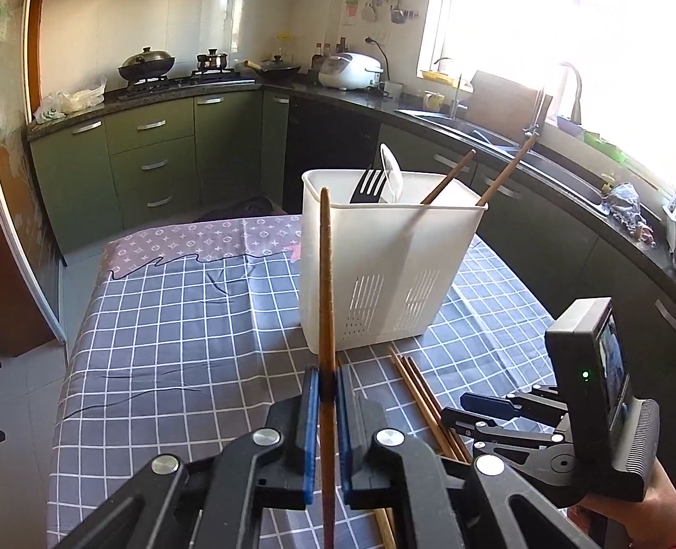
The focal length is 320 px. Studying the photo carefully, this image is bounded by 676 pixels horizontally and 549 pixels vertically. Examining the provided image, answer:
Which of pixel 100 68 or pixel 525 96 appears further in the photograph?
pixel 100 68

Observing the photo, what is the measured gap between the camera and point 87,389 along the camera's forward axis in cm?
21.8

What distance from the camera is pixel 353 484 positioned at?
0.209ft

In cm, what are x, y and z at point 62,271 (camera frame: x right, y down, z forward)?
(-148.1, -5.0, 126.5)

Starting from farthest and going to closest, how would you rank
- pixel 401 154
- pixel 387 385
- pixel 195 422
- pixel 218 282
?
pixel 401 154
pixel 218 282
pixel 387 385
pixel 195 422

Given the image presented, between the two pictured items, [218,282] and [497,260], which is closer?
[218,282]

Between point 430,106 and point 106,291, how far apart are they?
4.720ft

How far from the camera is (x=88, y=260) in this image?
138.4cm

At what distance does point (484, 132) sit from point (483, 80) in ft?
1.060

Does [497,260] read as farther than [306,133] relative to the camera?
No

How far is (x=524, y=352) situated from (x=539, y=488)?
9.42 inches

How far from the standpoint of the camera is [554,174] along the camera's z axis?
95.6 cm

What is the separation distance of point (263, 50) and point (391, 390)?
2.381 m

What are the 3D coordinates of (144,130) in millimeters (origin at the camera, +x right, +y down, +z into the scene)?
(-941, -735, 1267)

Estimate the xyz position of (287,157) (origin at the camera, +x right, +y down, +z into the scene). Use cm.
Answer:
(-26.2, -62.3, 161.2)

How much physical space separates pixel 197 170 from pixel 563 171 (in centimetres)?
176.3

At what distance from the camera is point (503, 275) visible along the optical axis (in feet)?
1.493

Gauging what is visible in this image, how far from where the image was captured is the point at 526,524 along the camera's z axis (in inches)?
1.80

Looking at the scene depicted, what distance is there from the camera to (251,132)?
168.3 cm

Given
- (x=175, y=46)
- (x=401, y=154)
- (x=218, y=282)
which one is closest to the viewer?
(x=218, y=282)

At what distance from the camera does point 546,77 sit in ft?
2.783

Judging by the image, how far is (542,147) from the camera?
3.571 ft

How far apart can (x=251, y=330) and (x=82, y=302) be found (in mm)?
1407
